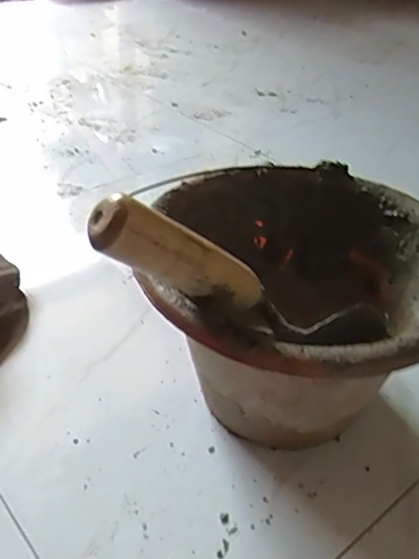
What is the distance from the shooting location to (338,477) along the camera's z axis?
42.5 cm

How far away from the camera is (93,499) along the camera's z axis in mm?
411

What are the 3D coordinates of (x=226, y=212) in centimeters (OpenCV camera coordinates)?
(1.6, -6.2, 51.0)

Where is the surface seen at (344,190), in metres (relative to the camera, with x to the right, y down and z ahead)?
(0.124, -0.081, 0.500)

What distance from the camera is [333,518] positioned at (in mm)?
399

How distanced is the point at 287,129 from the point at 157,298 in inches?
34.57

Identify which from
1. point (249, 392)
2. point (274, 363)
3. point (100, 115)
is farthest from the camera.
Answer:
point (100, 115)

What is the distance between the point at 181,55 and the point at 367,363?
132.1cm

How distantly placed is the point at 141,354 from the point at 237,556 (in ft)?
0.741

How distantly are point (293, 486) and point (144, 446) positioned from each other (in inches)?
5.06

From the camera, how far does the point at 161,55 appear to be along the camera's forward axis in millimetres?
1466

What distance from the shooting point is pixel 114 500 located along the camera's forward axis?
1.342 feet

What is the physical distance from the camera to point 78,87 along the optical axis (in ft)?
3.833

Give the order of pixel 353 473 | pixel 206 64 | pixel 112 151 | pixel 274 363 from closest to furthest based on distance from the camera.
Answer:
pixel 274 363, pixel 353 473, pixel 112 151, pixel 206 64

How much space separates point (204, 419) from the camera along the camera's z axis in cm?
47.3

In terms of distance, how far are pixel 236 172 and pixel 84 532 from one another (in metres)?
0.325

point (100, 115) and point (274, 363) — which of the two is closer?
point (274, 363)

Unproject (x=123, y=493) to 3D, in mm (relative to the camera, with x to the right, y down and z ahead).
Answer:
(-67, 168, 412)

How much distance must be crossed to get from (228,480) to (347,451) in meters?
0.107

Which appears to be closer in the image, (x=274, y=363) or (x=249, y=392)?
(x=274, y=363)

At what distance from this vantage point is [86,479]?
0.423 m

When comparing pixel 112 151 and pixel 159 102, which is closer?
pixel 112 151

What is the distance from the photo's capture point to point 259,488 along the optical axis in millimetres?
416
